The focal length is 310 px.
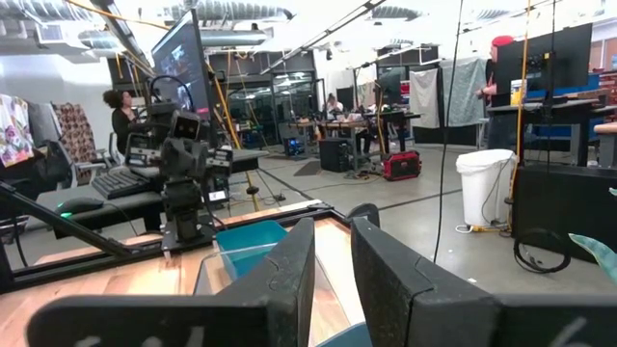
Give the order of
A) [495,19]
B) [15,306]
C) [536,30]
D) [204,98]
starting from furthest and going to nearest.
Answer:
1. [495,19]
2. [536,30]
3. [204,98]
4. [15,306]

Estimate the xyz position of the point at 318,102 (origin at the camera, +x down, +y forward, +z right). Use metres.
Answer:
(-1.293, 5.523, 0.204)

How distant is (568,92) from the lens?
2.663 m

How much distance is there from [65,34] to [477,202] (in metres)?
5.612

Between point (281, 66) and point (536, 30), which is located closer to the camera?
point (536, 30)

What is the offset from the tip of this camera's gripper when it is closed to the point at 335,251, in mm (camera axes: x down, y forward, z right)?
(136, 537, 49)

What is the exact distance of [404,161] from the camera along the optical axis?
4025mm

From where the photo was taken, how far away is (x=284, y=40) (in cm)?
527.3

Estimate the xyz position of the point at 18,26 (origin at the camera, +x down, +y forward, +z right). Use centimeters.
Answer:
(-204.7, 426.3, -393.9)

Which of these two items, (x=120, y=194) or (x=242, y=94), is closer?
(x=120, y=194)

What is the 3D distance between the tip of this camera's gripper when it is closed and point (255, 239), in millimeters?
548

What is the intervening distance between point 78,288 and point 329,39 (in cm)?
537.1

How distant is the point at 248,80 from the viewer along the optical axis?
5.311m

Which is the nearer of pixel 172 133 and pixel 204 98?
pixel 172 133

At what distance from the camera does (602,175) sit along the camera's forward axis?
5.711ft

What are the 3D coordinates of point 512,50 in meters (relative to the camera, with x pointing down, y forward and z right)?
(-1.134, 2.805, 1.856)

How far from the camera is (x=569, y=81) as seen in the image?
2.577m

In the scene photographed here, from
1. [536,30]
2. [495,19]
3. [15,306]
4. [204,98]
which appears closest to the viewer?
[15,306]

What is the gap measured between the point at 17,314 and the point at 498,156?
2.691 m

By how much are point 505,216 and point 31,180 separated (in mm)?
4547

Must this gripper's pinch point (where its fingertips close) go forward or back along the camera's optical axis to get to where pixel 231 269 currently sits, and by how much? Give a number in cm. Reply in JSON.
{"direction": "forward", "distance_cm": 37.0}

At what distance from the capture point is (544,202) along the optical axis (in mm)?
1942

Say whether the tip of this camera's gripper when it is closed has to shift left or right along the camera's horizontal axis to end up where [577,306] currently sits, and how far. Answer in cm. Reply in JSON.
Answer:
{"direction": "right", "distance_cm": 2.1}

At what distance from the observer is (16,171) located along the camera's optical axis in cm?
325.0

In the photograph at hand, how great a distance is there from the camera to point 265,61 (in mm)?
5361

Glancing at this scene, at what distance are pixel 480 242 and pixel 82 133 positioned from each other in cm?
468.2

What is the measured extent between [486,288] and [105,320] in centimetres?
204.5
